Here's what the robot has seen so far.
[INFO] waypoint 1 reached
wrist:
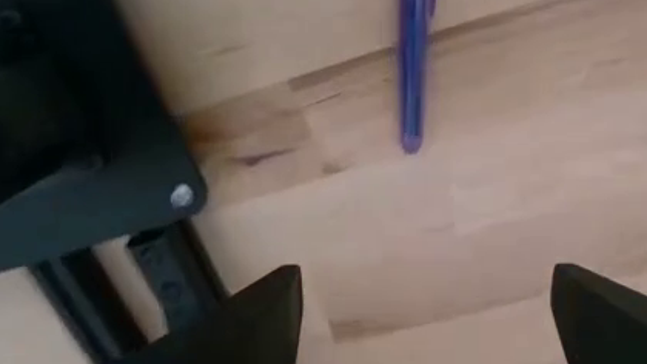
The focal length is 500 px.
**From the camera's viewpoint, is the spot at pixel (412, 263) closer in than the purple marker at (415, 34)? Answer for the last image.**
No.

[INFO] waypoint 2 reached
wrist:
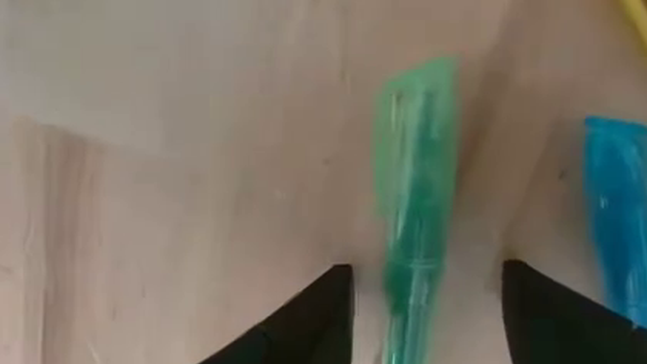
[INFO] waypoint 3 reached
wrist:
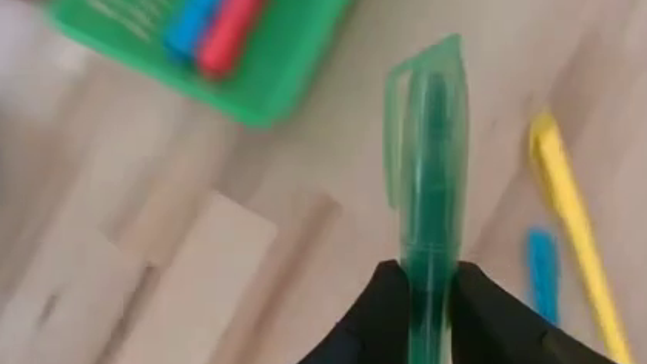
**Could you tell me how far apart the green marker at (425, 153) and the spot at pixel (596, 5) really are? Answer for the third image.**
21.8 centimetres

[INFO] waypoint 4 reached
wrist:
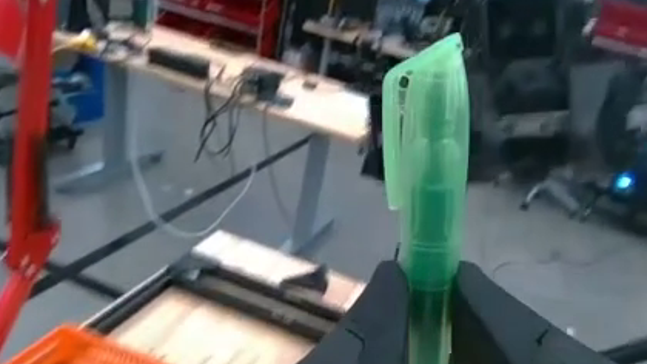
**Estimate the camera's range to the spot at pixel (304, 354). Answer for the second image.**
Somewhere near 6.6 centimetres.

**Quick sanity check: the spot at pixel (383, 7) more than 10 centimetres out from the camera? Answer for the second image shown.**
No.

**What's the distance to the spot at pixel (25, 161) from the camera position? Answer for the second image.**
Looks like 11.0 centimetres.

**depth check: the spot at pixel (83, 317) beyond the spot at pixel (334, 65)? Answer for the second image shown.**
Yes.

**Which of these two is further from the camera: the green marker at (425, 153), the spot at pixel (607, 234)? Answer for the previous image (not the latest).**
The spot at pixel (607, 234) is the more distant one.

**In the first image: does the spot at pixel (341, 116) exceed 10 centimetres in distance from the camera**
Yes.

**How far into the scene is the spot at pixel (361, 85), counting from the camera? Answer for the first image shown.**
Roughly 21.4 centimetres from the viewpoint.

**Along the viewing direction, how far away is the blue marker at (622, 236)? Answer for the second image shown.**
9.0 centimetres or so.

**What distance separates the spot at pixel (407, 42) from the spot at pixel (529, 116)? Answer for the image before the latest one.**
They're about 7.5 centimetres apart.

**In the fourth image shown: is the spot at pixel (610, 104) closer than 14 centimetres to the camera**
No.

